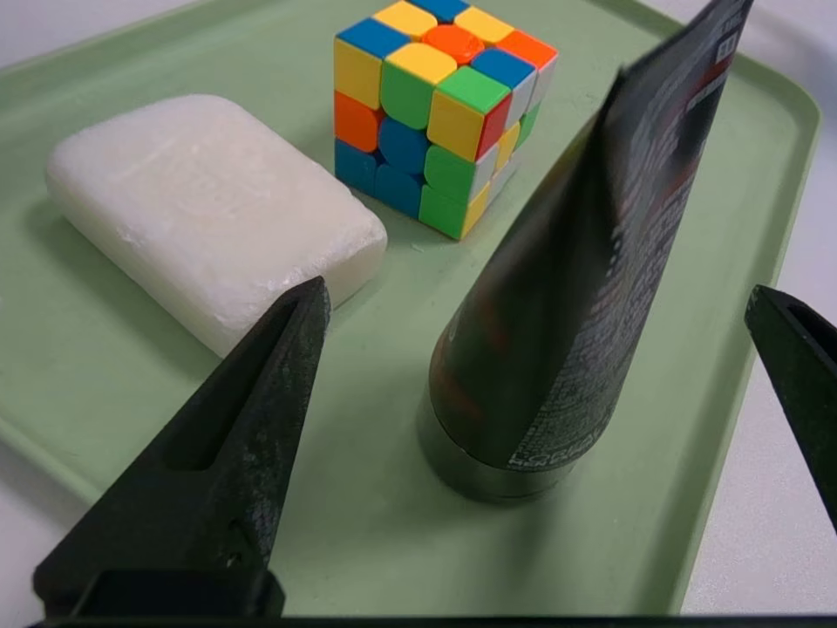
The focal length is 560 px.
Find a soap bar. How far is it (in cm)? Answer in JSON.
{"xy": [220, 216], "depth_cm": 15.4}
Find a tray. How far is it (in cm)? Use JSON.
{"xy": [69, 365], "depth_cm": 14.6}
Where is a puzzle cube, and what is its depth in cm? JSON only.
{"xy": [445, 75], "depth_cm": 17.0}
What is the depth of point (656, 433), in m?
0.179
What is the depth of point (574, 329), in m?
0.081
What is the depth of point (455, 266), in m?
0.200
